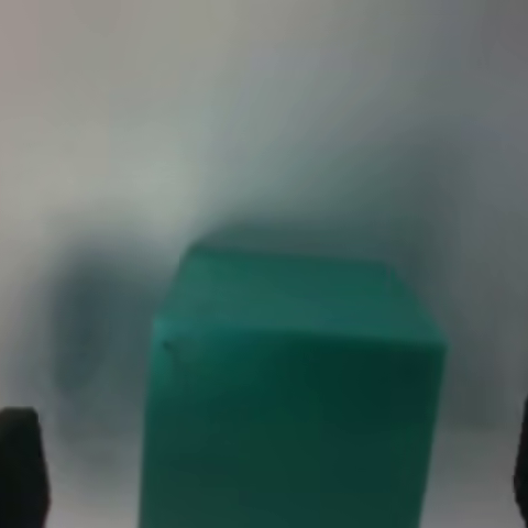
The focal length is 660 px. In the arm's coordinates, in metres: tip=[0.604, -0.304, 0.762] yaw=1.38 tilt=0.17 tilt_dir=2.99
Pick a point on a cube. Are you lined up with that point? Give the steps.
Cube: pixel (295, 385)
Spot straight below the gripper: (273, 438)
Error right in the picture ≈ 0.003 m
Error up in the picture ≈ 0.017 m
Picture right, in the arm's axes = (cos(yaw), sin(yaw)) = (cos(1.38), sin(1.38)) = (0.190, 0.982)
Picture up, in the arm's axes = (-sin(yaw), cos(yaw)) = (-0.982, 0.190)
Move = error right × picture right + error up × picture up = 0.003 × (0.190, 0.982) + 0.017 × (-0.982, 0.190) = (-0.016, 0.006) m
New position = tip + move = (0.604, -0.304) + (-0.016, 0.006) = (0.588, -0.298) m
Length of the move = √((-0.016)² + 0.006²) = 0.017 m
Lined up (within 0.02 m)? 0.017 < 0.02, so yes
